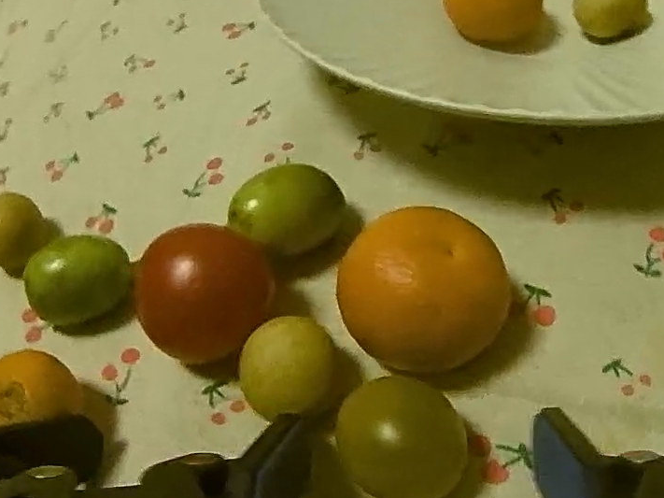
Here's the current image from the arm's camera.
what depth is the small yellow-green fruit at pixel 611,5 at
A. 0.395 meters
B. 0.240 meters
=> B.
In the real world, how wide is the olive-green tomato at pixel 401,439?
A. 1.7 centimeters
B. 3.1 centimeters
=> B.
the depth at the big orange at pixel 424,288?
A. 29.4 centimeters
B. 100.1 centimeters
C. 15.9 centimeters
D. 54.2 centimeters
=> C.
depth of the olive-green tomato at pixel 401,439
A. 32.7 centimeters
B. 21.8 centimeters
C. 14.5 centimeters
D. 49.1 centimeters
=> C.
